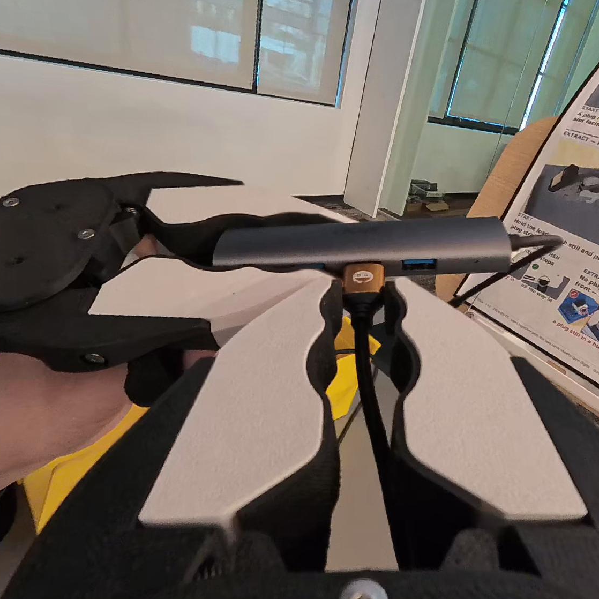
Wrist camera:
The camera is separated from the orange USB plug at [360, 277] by 144 mm.
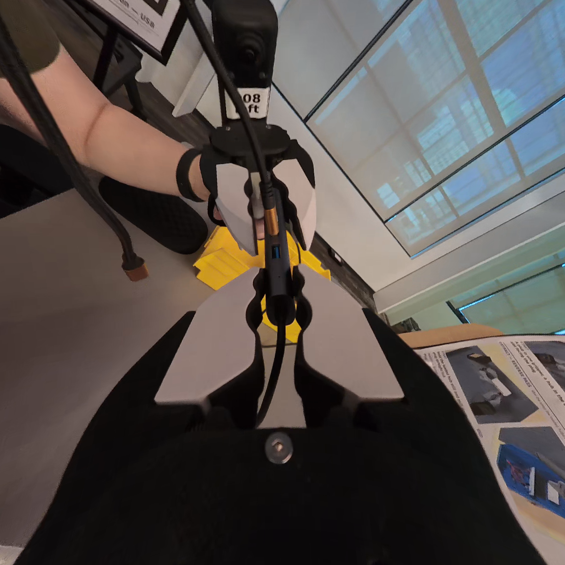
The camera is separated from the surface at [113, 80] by 1155 mm.
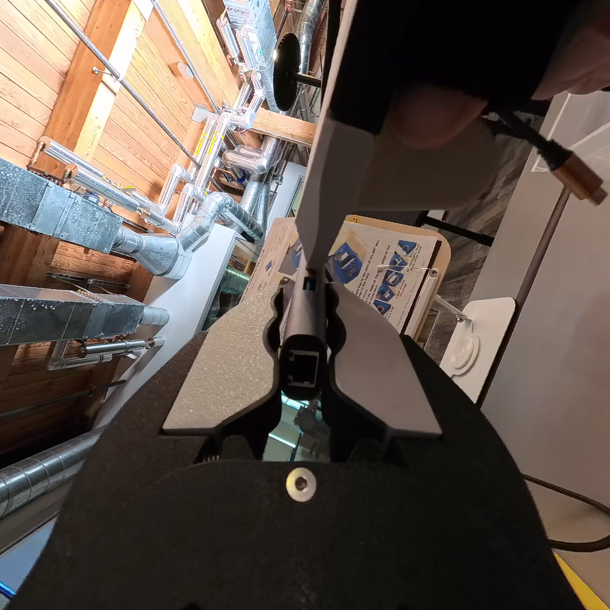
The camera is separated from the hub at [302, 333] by 80 mm.
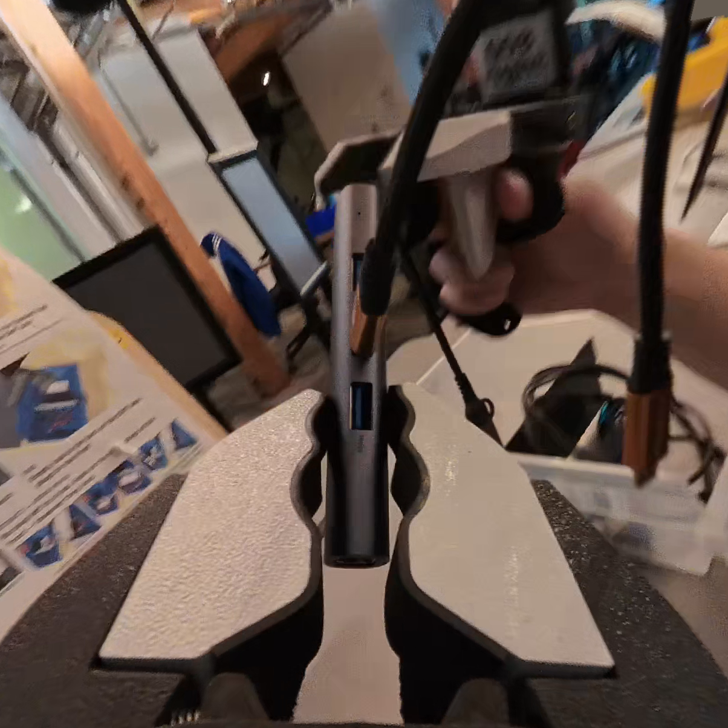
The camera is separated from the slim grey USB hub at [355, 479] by 115 mm.
